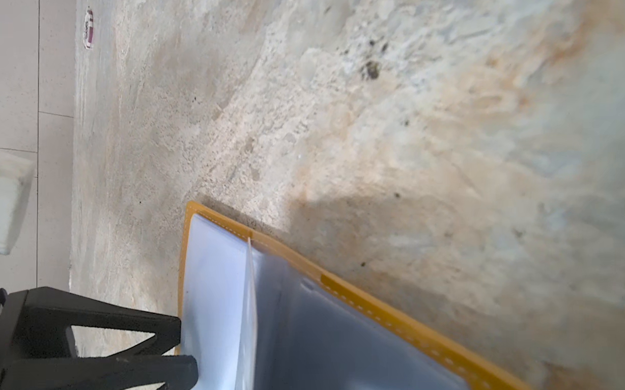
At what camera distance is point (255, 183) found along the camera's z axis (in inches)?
5.93

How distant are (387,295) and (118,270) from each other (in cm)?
28.5

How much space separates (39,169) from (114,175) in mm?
319

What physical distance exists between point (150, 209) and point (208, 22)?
0.128 meters

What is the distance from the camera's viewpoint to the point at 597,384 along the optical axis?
73mm

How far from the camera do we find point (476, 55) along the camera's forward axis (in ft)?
0.306

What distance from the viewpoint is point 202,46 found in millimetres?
192

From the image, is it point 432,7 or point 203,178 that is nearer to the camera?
point 432,7

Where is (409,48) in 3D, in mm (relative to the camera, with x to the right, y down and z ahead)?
(25, -37, 105)

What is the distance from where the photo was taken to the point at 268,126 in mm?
146

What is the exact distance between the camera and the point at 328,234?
0.120m

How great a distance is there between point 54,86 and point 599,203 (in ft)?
2.176

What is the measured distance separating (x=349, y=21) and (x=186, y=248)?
0.129 meters

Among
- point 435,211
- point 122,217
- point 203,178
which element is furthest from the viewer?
point 122,217

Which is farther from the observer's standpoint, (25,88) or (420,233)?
(25,88)

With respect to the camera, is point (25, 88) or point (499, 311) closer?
point (499, 311)

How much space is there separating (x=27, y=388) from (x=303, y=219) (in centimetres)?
12.0

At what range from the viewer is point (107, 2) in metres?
0.349

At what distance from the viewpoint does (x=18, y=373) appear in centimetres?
10.7

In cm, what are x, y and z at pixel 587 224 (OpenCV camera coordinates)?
(5.1, 0.6, 7.7)

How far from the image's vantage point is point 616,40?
77 mm

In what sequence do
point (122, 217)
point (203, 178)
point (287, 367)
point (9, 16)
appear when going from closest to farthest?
point (287, 367)
point (203, 178)
point (122, 217)
point (9, 16)

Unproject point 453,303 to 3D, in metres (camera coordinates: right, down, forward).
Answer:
(0.034, 0.026, 0.091)
